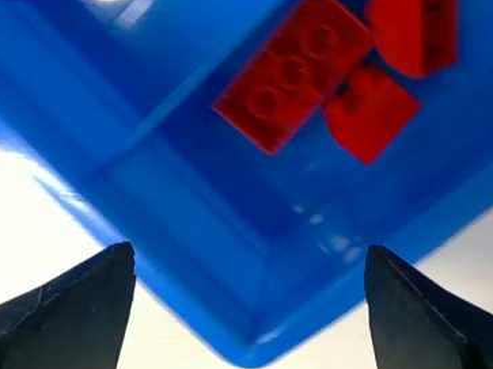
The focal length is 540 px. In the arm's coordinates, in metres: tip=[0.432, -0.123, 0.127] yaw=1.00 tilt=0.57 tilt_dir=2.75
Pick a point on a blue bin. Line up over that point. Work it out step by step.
Blue bin: pixel (82, 6)
Going straight down, the gripper lands at: (282, 159)
Error right in the image ≈ -0.089 m
Error up in the image ≈ 0.069 m
Image right, in the arm's axes = (cos(yaw), sin(yaw)) = (cos(1.00), sin(1.00)) = (0.540, 0.841)
Image up, in the arm's axes = (-sin(yaw), cos(yaw)) = (-0.841, 0.540)
Move = error right × image right + error up × image up = -0.089 × (0.540, 0.841) + 0.069 × (-0.841, 0.540) = (-0.106, -0.038) m
New position = tip + move = (0.432, -0.123) + (-0.106, -0.038) = (0.326, -0.161) m
Length of the move = √((-0.106)² + (-0.038)²) = 0.113 m
Already lined up (within 0.02 m)? 0.113 ≥ 0.02, so no
